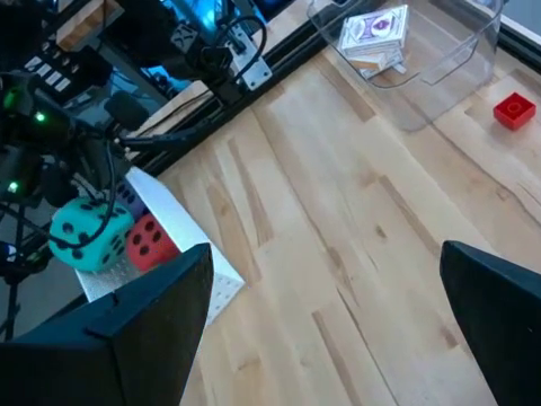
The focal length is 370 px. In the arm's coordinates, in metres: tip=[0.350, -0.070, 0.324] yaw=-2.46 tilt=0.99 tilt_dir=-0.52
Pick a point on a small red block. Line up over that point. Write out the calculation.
Small red block: at (513, 112)
Where the gripper would land: (475, 371)
Error right in the picture: about 0.108 m
Error up in the picture: about 0.271 m
Picture right, in the arm's axes = (cos(yaw), sin(yaw)) = (cos(-2.46), sin(-2.46)) = (-0.777, -0.630)
Picture up, in the arm's axes = (-sin(yaw), cos(yaw)) = (0.630, -0.777)
Move = error right * picture right + error up * picture up = 0.108 * (-0.777, -0.630) + 0.271 * (0.630, -0.777) = (0.087, -0.279) m
Goal = tip + move = (0.350, -0.070) + (0.087, -0.279) = (0.437, -0.349) m
Distance to move = sqrt(0.087^2 + (-0.279)^2) = 0.292 m
Lined up already (within 0.02 m)? 0.292 >= 0.02, so no
